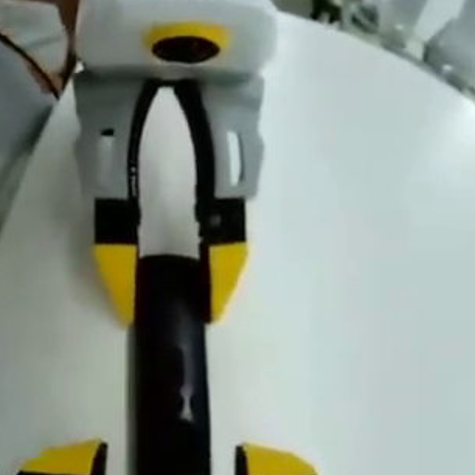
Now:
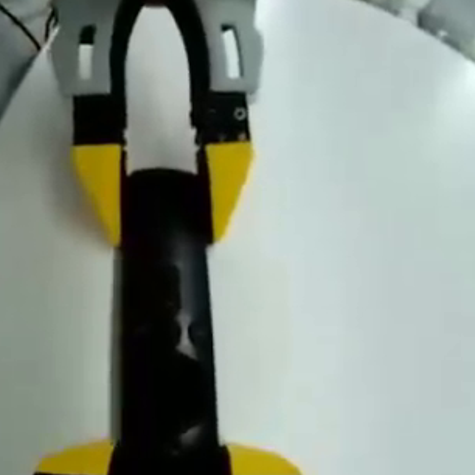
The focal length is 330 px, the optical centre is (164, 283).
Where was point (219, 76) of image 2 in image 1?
[223, 184]
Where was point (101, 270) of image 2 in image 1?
[116, 346]
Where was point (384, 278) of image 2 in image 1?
[361, 349]
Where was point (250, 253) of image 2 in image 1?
[244, 330]
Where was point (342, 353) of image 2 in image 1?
[316, 416]
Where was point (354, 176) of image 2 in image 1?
[345, 249]
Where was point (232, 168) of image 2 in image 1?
[229, 264]
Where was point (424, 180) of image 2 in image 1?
[412, 247]
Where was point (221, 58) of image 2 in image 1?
[225, 165]
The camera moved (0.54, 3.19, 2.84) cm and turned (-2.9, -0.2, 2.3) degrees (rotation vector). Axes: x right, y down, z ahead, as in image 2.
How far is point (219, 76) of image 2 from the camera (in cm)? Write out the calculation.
In image 1: (223, 184)
Lens distortion: too large to triangulate
Depth: about 12.1 cm
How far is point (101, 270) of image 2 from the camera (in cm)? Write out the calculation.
In image 1: (116, 346)
Lens distortion: small
Without the rotation = (116, 346) rotated by (2.9, 0.2, -2.3) degrees = (120, 331)
Disparity in y = 331 - 270 = 61 px
Pixels from centre = 331 - 283 = 48 px
Depth = (focal length * move down - pixels from centre * move ahead) / disparity = (330 * 3.19 - 48 * 2.84) / 61 = (1052.7 - 136.32) / 61 = 916.38 / 61 = 15.0 cm
